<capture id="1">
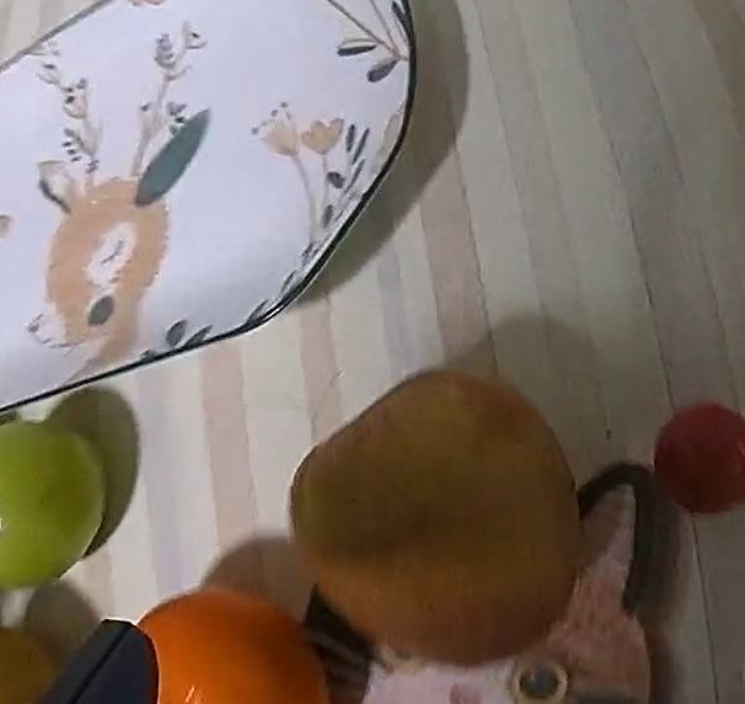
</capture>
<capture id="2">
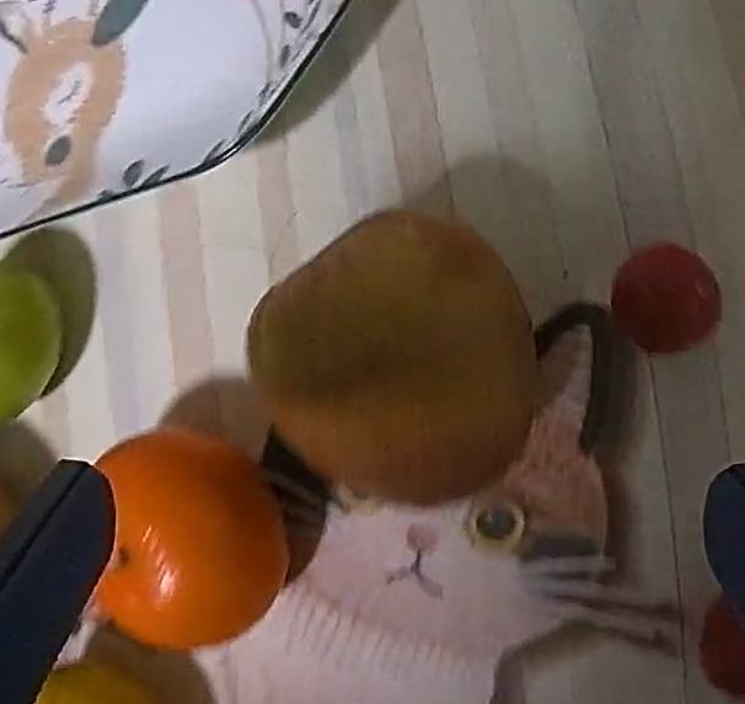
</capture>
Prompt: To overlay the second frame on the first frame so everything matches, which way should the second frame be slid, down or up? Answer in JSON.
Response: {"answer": "down"}

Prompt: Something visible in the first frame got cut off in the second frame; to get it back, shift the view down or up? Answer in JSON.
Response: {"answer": "up"}

